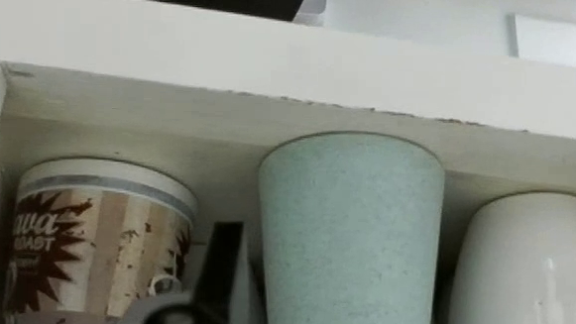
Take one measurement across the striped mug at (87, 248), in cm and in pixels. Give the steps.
Real span ≈ 8.2 cm
Edge pixels: (11, 243), (187, 256)
Apparent span = sqrt((187 - 11)^2 + (256 - 243)^2) = 176 px
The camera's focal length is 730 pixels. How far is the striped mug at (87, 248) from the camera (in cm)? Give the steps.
Distance from the camera = focal length * real span / apparent span = 730 * 8.2 / 176 = 34.0 cm
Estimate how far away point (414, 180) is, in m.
0.32
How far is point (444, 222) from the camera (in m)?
0.39
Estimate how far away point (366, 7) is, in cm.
72.7
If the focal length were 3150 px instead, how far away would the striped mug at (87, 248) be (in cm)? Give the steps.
Distance from the camera = focal length * real span / apparent span = 3150 * 8.2 / 176 = 146.8 cm
